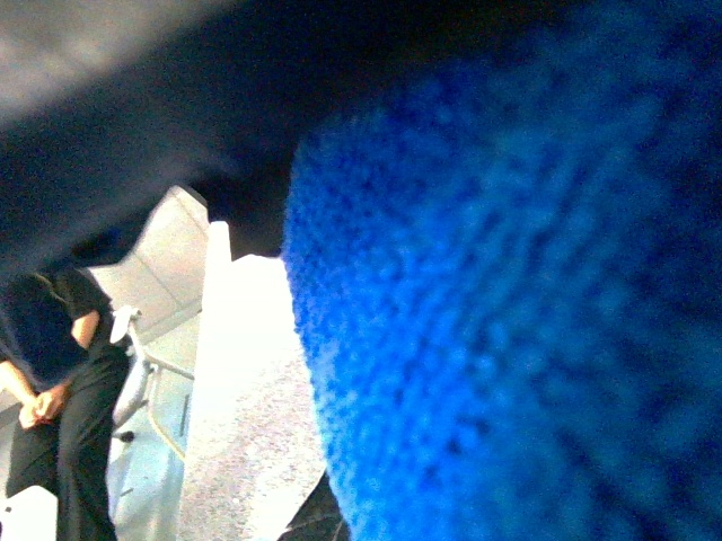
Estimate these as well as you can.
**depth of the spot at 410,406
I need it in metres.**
0.065 m or so.

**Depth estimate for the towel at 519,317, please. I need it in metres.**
About 0.058 m from the camera.

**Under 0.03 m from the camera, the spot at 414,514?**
No

